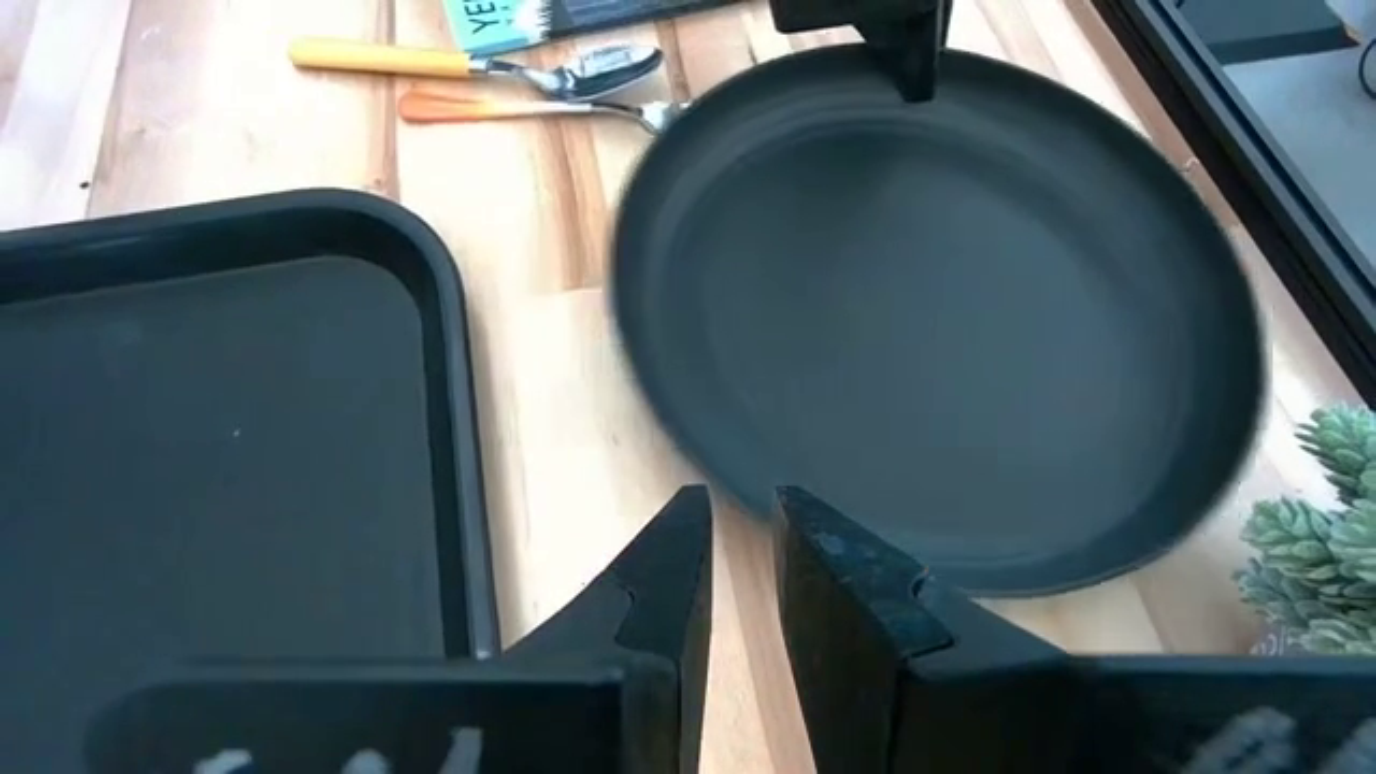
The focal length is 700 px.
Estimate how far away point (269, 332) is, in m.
0.287
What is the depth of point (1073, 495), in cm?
26.8
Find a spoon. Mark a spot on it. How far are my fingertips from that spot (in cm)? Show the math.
Where the fingertips would meet: pixel (748, 510), depth ≈ 10.9 cm
Spoon: pixel (609, 67), depth ≈ 35.6 cm
Ahead = object depth − fingertip depth = 35.6 − 10.9 = 24.7 cm
Right of the fingertips ≈ -4.7 cm
Down from the fingertips ≈ -18.5 cm
Distance = √(ahead² + right² + down²) = √(24.7² + (-4.7)² + (-18.5)²) = 31.2 cm
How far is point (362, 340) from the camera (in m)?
0.286
